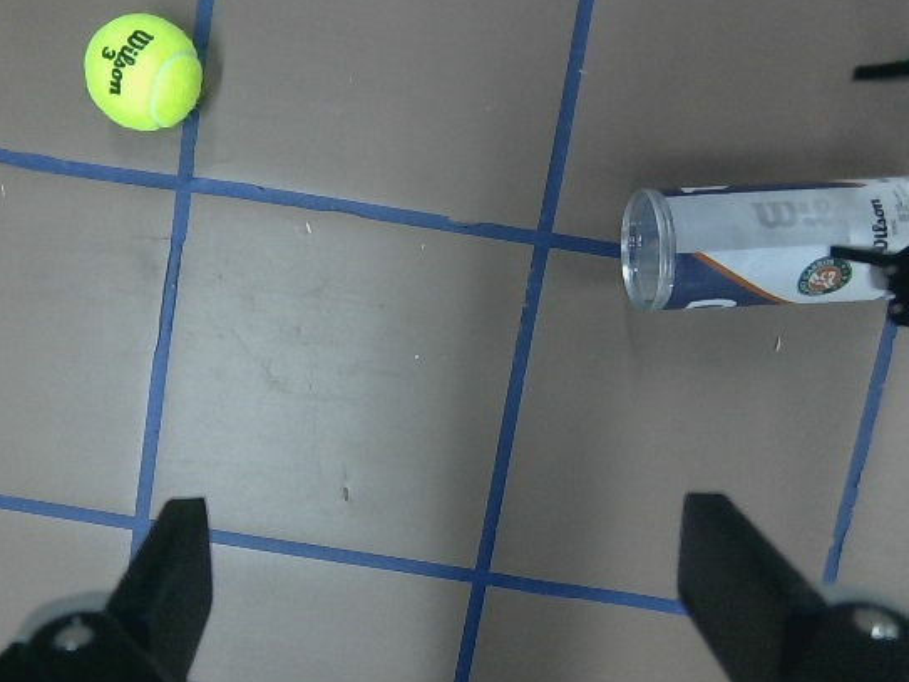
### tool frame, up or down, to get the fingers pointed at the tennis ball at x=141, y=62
up

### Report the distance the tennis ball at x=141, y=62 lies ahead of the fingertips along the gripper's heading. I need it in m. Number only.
0.307

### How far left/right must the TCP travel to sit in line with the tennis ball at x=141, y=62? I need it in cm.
left by 15.6

